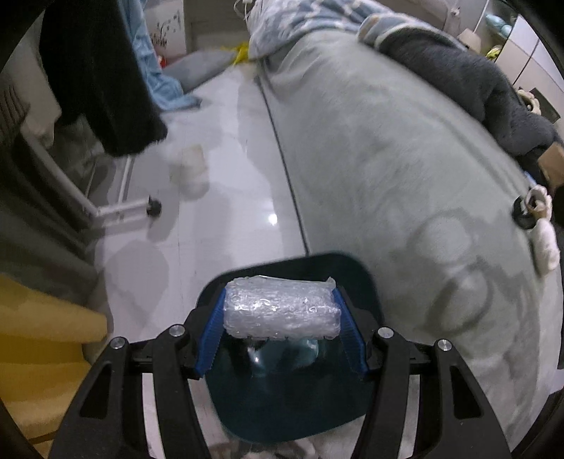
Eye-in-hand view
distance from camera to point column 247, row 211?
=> 59.3 cm.
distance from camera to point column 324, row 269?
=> 26.7 cm.
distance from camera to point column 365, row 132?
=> 24.1 cm.
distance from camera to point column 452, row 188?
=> 15.7 cm.
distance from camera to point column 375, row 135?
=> 22.7 cm.
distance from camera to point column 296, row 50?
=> 39.5 cm.
